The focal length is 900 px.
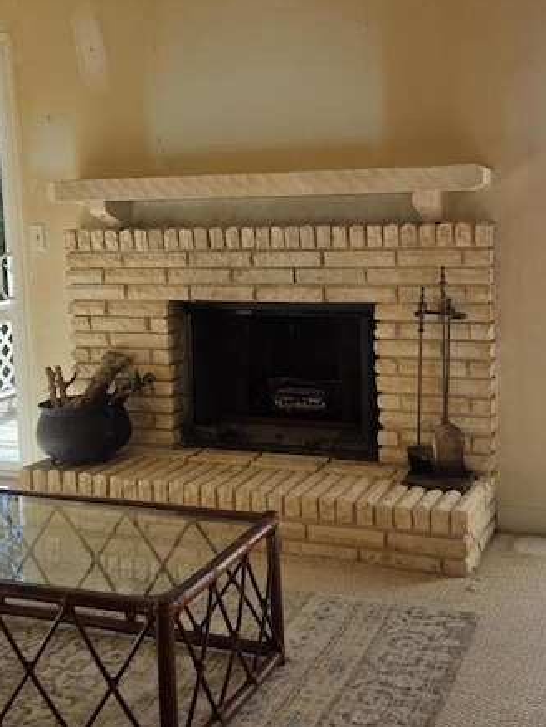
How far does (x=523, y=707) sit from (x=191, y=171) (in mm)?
2408

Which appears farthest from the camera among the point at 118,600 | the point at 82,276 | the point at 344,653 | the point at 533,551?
the point at 82,276

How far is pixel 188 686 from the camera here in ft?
7.75

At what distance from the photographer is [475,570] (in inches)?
118

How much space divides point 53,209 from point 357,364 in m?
1.53

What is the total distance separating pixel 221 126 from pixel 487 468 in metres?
1.70

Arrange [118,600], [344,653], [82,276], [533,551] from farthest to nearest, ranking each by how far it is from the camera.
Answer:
1. [82,276]
2. [533,551]
3. [344,653]
4. [118,600]

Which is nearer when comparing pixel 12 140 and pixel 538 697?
pixel 538 697

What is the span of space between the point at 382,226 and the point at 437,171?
0.33 meters

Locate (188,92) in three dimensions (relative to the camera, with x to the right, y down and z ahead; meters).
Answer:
(-0.34, -1.11, 3.67)

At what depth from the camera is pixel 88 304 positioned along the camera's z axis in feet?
12.8

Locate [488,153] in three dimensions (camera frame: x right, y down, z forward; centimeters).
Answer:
(78, -76, 317)

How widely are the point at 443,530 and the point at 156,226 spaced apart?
175 cm

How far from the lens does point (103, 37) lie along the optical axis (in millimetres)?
3782

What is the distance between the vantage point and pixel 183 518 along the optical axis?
97.4 inches

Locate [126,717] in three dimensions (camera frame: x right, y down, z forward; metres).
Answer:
(-0.33, 0.82, 2.20)

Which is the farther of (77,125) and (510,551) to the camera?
(77,125)

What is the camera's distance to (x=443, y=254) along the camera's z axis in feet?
10.5

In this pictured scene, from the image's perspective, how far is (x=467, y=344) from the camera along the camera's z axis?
3.22 m

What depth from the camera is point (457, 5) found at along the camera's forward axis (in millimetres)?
3127

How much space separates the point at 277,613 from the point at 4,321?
2445 mm

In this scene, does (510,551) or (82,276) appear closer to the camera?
(510,551)

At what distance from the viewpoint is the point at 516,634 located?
2543 millimetres
